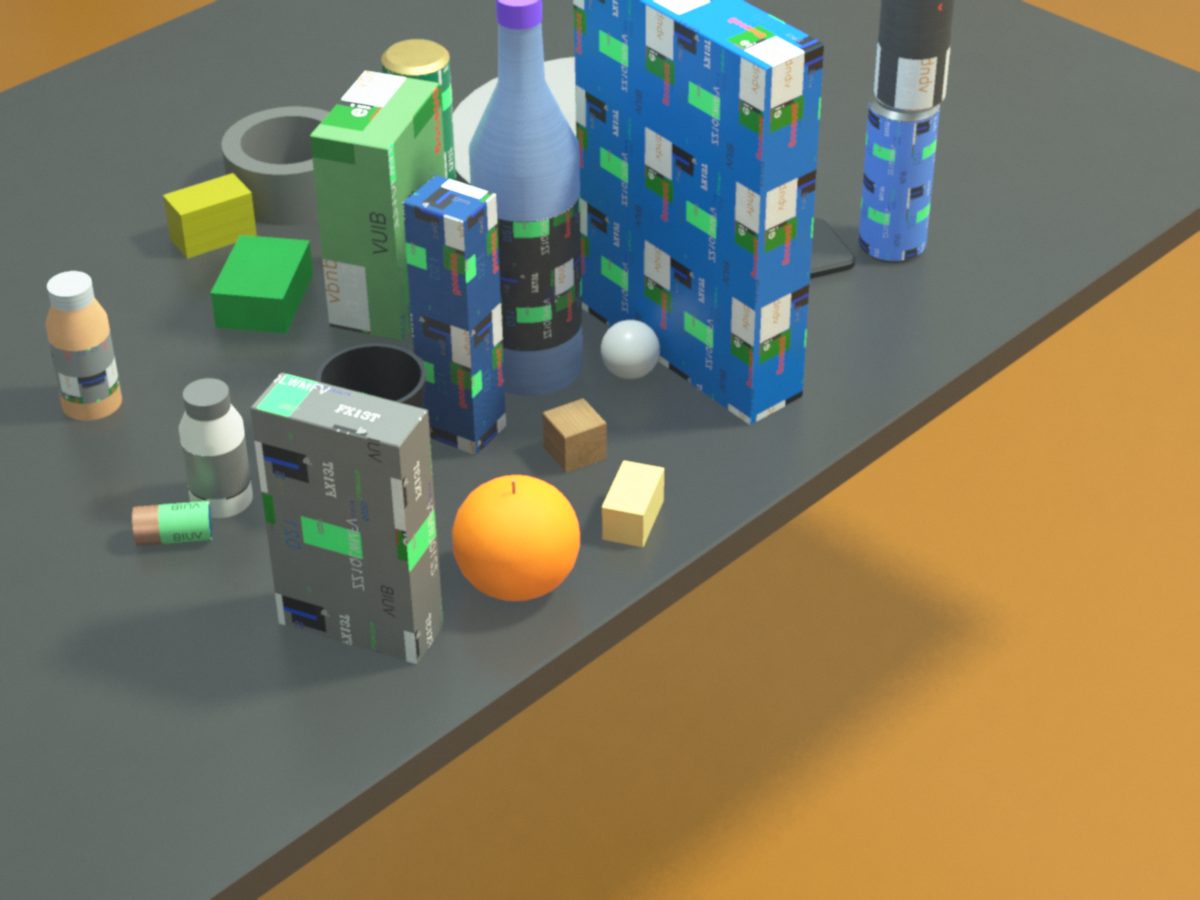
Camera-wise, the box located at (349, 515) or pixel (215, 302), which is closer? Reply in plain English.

Should be the box located at (349, 515).

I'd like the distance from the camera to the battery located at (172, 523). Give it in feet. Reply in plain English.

Roughly 4.9 ft.

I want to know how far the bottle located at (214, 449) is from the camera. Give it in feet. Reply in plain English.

4.9 ft, roughly.

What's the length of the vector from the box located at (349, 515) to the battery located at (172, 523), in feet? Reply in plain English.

Approximately 0.6 ft.

